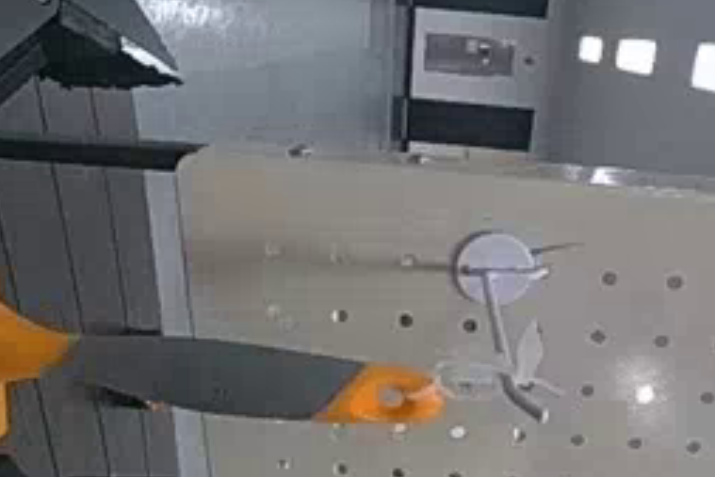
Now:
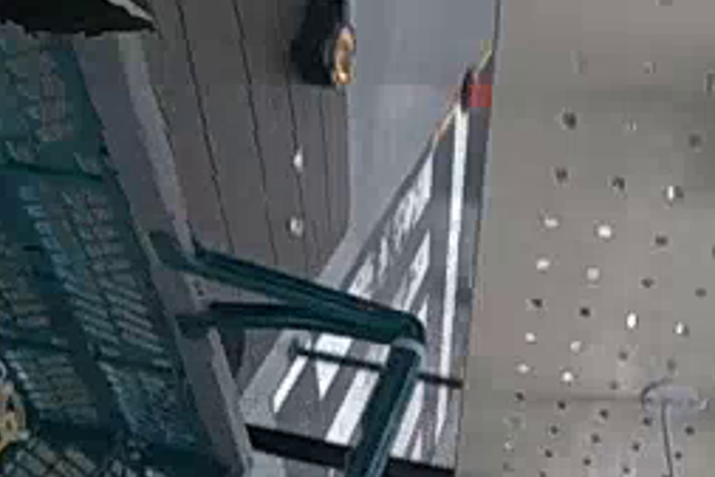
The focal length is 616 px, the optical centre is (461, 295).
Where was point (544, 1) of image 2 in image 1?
out of view
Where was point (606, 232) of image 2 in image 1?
out of view
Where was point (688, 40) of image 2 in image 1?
out of view
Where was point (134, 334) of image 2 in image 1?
out of view
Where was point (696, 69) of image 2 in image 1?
out of view
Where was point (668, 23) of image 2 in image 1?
out of view
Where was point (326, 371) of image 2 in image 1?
out of view
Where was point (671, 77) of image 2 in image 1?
out of view
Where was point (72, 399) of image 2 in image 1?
out of view
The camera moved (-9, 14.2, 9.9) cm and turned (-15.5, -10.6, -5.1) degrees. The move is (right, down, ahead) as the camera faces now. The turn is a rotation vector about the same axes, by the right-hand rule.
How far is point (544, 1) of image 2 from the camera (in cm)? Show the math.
Same point in image 1: out of view, so can't triangulate
Depth ≈ 25.9 cm
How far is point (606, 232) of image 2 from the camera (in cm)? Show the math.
Same point in image 1: out of view, so can't triangulate
Depth ≈ 32.7 cm
